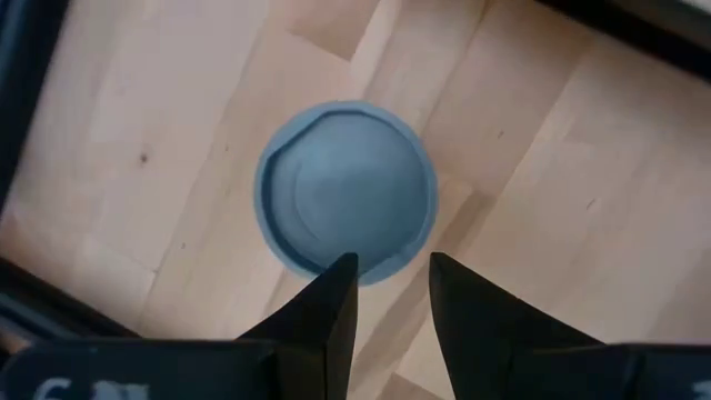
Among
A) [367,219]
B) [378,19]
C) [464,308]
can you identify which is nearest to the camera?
[464,308]

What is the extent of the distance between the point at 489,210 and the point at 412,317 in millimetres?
66

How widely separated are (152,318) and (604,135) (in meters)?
0.248

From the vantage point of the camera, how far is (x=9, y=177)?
199mm

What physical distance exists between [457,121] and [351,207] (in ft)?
0.219

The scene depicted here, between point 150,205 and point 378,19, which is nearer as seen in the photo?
point 378,19

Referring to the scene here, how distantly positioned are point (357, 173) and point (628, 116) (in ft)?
0.409

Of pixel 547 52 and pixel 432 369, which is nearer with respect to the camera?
pixel 547 52

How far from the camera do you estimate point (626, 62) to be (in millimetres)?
156

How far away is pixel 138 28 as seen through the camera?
0.181 meters

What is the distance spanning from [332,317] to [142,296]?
17.8 centimetres

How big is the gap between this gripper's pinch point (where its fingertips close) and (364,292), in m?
0.080

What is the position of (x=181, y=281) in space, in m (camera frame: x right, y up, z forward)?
(-0.097, -0.042, 0.195)

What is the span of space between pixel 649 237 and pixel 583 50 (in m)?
0.090

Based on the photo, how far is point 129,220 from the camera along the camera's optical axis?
195 mm

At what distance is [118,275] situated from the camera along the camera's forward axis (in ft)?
0.653

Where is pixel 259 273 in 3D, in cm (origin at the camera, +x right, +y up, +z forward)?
(-5.2, -3.7, 18.9)

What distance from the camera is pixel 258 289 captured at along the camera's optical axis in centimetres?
19.0

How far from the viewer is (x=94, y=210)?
0.196m

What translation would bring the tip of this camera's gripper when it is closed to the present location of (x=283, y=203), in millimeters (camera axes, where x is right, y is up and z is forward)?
(-41, 19, 37)

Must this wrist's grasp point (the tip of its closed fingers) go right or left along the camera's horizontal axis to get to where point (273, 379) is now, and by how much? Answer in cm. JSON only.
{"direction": "left", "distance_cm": 1.9}

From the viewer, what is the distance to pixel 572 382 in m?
0.045

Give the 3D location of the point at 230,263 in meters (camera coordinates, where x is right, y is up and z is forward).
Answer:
(-0.068, -0.032, 0.190)

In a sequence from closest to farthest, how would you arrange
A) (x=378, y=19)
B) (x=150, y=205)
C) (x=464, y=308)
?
(x=464, y=308) < (x=378, y=19) < (x=150, y=205)

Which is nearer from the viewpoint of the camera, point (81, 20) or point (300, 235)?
point (300, 235)

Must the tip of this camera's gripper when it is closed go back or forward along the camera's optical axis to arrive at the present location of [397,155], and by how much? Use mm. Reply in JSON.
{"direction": "forward", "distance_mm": 36}

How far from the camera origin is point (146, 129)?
0.614 feet
